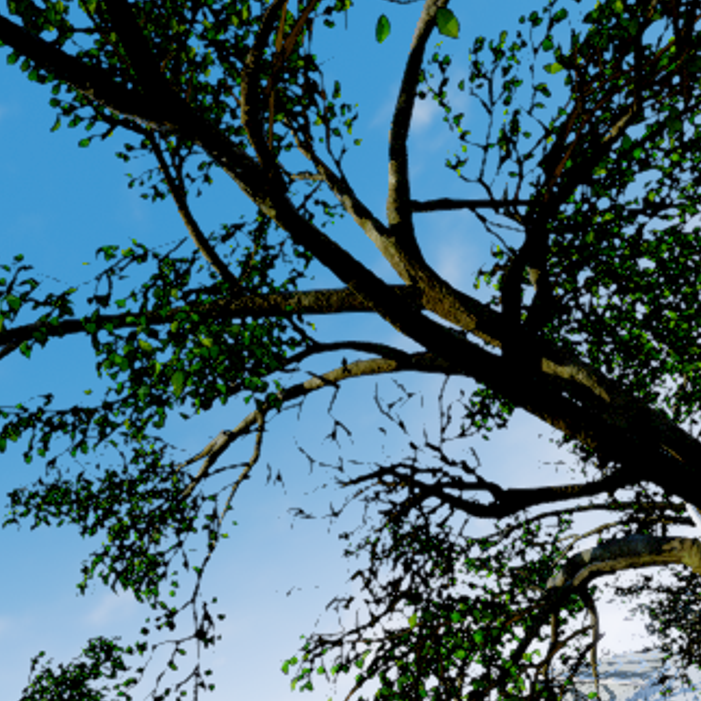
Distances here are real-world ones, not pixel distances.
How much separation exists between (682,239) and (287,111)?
16.8 ft

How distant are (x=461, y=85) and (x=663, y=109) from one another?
9.33ft

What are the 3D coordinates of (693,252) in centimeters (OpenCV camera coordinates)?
(484, -127, 1176)

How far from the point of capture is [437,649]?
277 inches

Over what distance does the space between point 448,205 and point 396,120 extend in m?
1.17

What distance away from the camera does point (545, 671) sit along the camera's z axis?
34.8 ft

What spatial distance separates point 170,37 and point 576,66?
150 inches

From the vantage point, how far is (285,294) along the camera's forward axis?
27.8 feet

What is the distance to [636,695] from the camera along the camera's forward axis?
1473 inches

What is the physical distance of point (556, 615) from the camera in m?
10.0

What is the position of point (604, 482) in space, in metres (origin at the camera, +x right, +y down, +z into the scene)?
(2.19, 1.25, 6.67)

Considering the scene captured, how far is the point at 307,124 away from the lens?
29.6ft

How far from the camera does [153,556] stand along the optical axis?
9038 millimetres

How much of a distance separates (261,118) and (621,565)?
5.36 metres

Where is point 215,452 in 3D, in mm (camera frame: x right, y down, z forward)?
(-2159, 1626, 10558)

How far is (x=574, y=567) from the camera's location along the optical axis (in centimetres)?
889

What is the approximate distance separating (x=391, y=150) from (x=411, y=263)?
1.55 meters

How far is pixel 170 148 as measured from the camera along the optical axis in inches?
302
